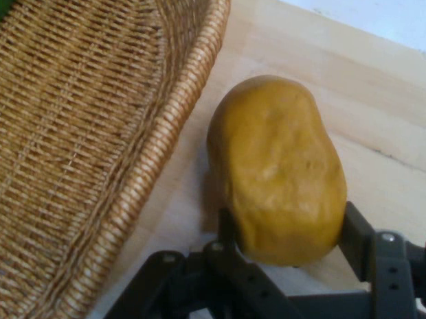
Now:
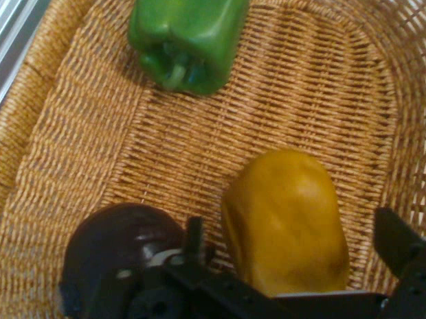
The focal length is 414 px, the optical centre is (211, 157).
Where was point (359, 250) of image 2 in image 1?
[72, 221]
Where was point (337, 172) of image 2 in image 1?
[80, 137]
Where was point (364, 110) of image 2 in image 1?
[128, 76]
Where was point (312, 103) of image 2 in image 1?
[79, 63]
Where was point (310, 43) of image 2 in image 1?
[97, 2]
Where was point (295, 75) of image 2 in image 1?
[72, 31]
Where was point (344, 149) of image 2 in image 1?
[94, 113]
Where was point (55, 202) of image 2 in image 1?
out of view
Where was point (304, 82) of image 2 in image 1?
[79, 40]
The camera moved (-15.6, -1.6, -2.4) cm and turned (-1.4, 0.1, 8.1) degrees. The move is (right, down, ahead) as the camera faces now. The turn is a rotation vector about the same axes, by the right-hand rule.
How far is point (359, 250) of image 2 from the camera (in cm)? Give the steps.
Same point in image 1: (72, 221)
Lens distortion: small
Corrected for the turn = (72, 221) rotated by (1.4, -0.1, -8.1) degrees = (81, 230)
Shift in x = 81 - 359 = -278 px
Pixels from centre = 81 - 211 = -130 px
Depth = (focal length · move right - pixels from centre · move ahead) / shift = (414 · (-15.6) - (-130) · (-2.4)) / (-278) = (-6458.4 - 312) / (-278) = -6770.4 / (-278) = 24.4 cm
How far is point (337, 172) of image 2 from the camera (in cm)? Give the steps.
Same point in image 1: (80, 137)
Lens distortion: small
Corrected for the turn = (80, 137) rotated by (1.4, -0.1, -8.1) degrees = (77, 146)
Shift in x = 77 - 337 = -260 px
Pixels from centre = 77 - 211 = -134 px
Depth = (focal length · move right - pixels from centre · move ahead) / shift = (414 · (-15.6) - (-134) · (-2.4)) / (-260) = (-6458.4 - 321.6) / (-260) = -6780 / (-260) = 26.1 cm
